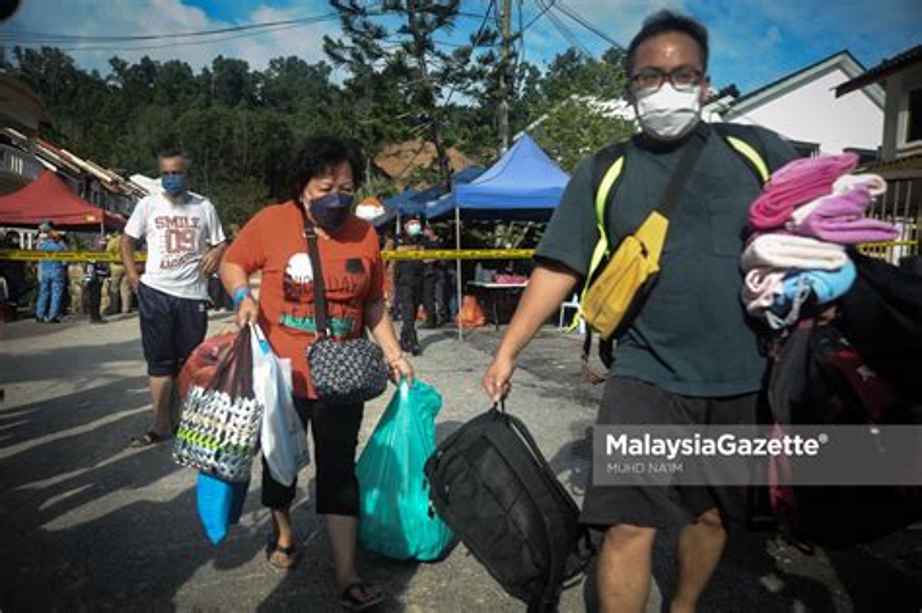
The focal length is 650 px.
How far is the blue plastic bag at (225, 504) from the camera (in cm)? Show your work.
Endpoints: (216, 476), (216, 544)
Actual span ≈ 24.5 cm
Span in the image = 544 - 476 = 68 px
Distance from the camera = focal length * actual span / span in the image = 650 * 24.5 / 68 = 234.2 cm
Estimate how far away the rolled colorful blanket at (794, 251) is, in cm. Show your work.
Endpoints: (741, 256), (847, 255)
Actual span ≈ 29.1 cm
Span in the image = sqrt((847 - 741)^2 + (256 - 255)^2) = 106 px
Distance from the camera = focal length * actual span / span in the image = 650 * 29.1 / 106 = 178.4 cm
